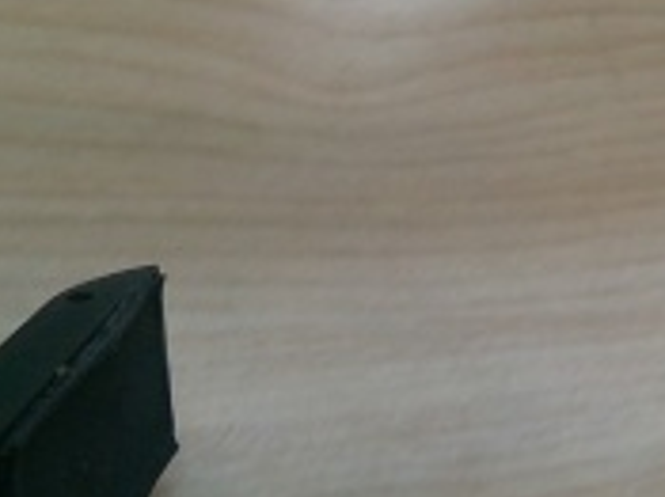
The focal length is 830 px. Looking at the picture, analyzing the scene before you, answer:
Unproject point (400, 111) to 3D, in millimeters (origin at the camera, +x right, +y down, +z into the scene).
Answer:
(13, -26, 155)

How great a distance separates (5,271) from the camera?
0.415 feet

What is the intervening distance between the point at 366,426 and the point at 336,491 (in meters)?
0.011

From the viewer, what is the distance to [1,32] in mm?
149

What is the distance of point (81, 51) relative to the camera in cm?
15.0

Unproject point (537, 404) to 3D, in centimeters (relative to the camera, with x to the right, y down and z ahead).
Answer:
(3.3, 2.5, 12.9)

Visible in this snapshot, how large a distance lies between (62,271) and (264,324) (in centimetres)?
3.1

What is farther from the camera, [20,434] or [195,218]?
[195,218]

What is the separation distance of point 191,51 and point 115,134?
2.3 cm

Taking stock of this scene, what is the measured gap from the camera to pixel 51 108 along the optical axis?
143mm

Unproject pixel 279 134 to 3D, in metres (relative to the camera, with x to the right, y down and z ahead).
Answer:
(-0.009, -0.020, 0.148)

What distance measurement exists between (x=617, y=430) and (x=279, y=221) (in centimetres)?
6.5

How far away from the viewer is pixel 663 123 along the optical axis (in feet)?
0.546

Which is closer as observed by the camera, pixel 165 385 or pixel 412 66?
pixel 165 385

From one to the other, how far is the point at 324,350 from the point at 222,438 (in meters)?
0.021

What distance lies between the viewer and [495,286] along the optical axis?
13.9cm

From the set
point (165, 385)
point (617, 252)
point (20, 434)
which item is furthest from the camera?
point (617, 252)

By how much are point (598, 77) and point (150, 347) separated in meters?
0.118

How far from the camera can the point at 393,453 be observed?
121 mm

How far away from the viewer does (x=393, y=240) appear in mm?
141

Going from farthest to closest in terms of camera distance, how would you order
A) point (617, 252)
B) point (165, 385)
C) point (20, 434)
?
point (617, 252), point (165, 385), point (20, 434)

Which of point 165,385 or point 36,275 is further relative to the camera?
point 36,275

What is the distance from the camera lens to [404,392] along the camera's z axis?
127 mm
